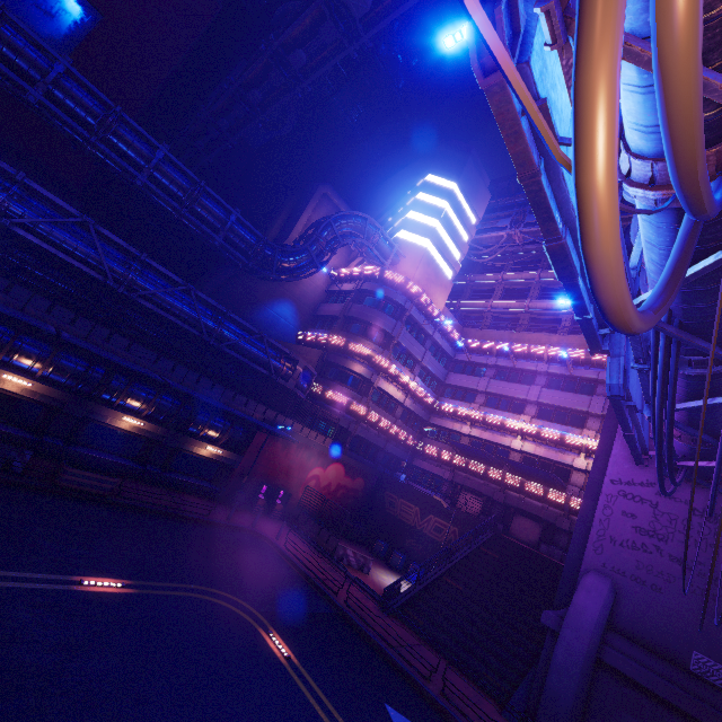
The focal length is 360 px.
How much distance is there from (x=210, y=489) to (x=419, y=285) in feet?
83.4

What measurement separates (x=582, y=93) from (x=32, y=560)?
15114mm

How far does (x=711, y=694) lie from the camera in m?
11.5

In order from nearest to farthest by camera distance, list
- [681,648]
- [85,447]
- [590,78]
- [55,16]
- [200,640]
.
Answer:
[590,78], [200,640], [681,648], [85,447], [55,16]

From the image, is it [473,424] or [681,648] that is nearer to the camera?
[681,648]

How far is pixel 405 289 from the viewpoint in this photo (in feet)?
111

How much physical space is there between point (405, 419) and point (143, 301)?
26.0m

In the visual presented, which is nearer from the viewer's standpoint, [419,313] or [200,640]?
[200,640]

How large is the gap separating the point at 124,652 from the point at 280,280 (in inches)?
956

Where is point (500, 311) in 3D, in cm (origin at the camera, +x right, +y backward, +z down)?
(1871, -4847, -659)

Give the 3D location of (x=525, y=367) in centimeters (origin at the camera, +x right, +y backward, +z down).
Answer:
(1579, -3472, 60)

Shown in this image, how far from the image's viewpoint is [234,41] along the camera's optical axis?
1950 inches

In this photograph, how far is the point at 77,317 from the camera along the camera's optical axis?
1753 cm

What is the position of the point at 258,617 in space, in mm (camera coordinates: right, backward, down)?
(-3601, -12734, 9053)

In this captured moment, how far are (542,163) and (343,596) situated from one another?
63.4 ft

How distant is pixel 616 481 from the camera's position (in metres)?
15.7

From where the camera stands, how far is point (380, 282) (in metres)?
34.2

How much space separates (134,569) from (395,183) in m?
42.0

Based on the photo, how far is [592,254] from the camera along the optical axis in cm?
205

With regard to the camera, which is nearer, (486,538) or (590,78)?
(590,78)

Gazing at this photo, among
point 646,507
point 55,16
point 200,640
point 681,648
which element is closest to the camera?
point 200,640

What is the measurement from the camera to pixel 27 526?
11.7 metres

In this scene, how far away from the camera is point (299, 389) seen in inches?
1079
